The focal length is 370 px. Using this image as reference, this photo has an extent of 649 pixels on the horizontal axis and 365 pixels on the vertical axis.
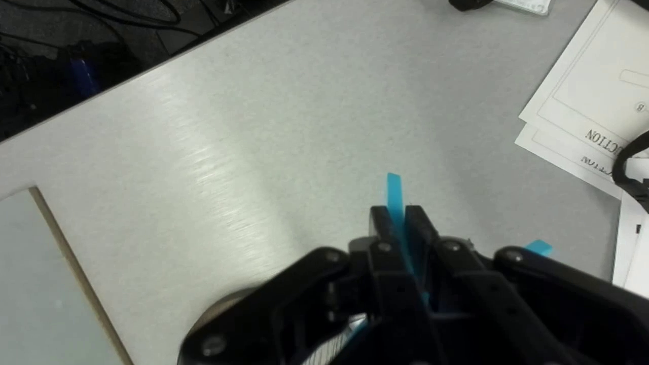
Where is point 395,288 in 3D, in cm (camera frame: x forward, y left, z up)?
(9.8, -1.8, -2.8)

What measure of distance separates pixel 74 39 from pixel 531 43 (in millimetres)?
1151

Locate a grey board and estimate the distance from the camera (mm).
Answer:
(45, 283), 334 mm

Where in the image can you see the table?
(283, 126)

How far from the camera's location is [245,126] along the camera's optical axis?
0.959 ft

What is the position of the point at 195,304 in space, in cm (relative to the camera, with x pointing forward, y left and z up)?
(32.5, 11.4, -10.6)

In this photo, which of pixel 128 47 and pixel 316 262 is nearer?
pixel 316 262

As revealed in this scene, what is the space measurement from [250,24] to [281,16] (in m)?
0.02

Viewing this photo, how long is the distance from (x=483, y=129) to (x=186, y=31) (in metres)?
0.89

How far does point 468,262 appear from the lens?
0.12 metres

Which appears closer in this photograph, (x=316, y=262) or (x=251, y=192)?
(x=316, y=262)

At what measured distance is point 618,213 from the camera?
279 millimetres

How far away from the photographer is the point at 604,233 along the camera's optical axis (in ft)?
0.93

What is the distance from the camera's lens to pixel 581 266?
0.29m

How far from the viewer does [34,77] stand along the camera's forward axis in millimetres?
734

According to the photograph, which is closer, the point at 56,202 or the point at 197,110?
the point at 197,110

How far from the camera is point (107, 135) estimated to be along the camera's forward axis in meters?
0.30

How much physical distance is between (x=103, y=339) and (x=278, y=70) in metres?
0.29

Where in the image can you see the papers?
(592,102)

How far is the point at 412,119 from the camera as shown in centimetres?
28.0
